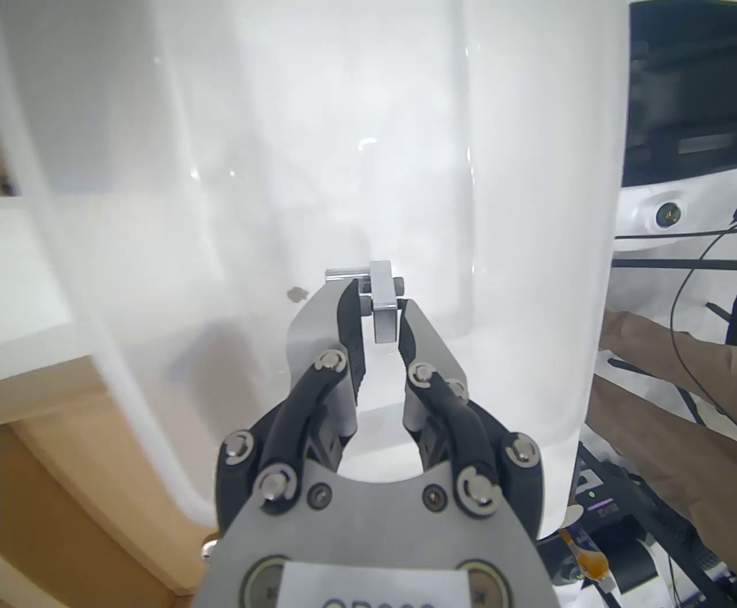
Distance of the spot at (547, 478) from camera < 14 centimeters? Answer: No
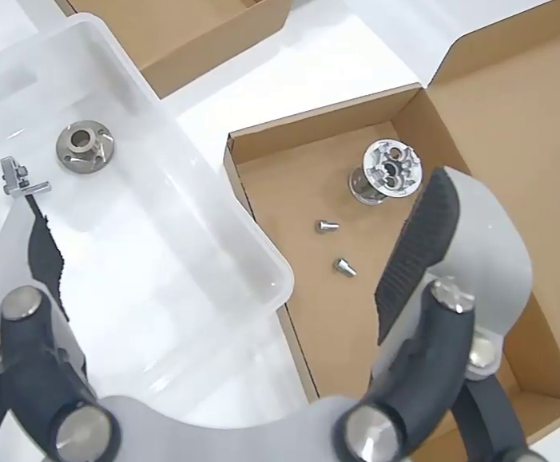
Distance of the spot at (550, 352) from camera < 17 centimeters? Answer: No
